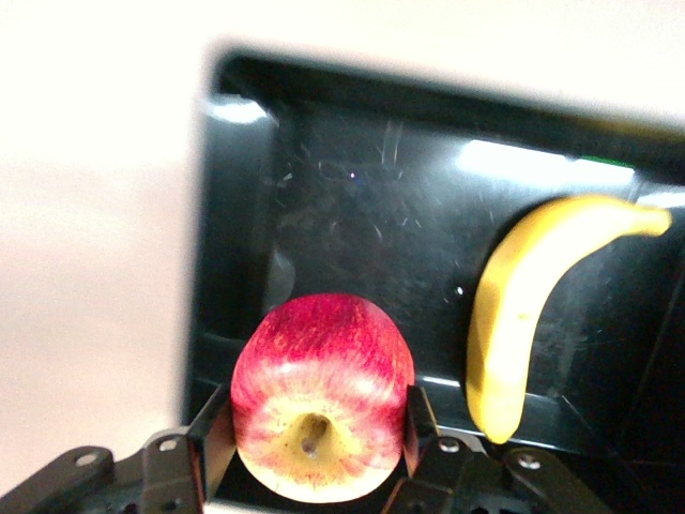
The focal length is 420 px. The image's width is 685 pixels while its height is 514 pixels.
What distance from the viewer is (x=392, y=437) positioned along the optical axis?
135 mm

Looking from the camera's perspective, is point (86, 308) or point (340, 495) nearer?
point (340, 495)

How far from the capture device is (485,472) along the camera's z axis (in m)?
0.11

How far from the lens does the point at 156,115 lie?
276 mm

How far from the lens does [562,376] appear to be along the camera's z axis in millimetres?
304

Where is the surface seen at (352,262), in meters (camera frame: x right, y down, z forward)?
(0.005, 0.001, 0.292)

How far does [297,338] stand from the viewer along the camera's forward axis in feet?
0.45

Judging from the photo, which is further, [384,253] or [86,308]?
[86,308]

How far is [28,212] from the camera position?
29.8 cm

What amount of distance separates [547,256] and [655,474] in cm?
17.8

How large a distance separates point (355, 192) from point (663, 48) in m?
0.20

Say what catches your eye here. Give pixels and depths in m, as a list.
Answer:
- apple (322, 397): 0.129 m

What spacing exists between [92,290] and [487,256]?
0.954 feet

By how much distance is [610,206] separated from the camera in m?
0.24

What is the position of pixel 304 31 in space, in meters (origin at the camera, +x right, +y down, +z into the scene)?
(-0.026, -0.144, 0.259)

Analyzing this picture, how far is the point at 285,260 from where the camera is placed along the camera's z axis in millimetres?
295

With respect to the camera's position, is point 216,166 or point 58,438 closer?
point 216,166

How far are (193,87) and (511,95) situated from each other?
0.20 meters
